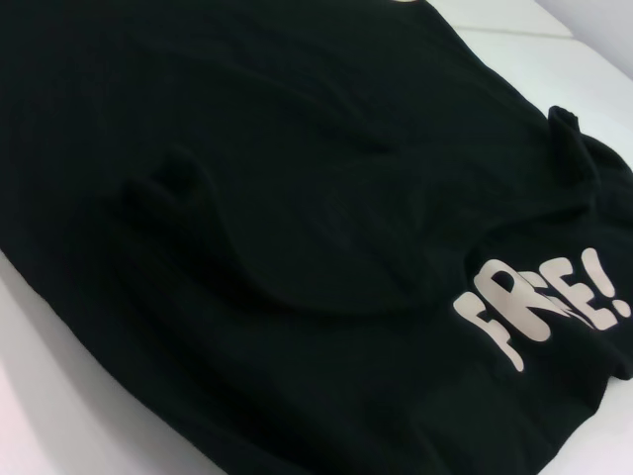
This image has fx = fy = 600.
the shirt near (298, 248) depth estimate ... 29.1 centimeters
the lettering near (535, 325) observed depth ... 32.7 centimeters
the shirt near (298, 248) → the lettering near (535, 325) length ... 13.9 centimeters
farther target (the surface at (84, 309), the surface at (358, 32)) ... the surface at (358, 32)
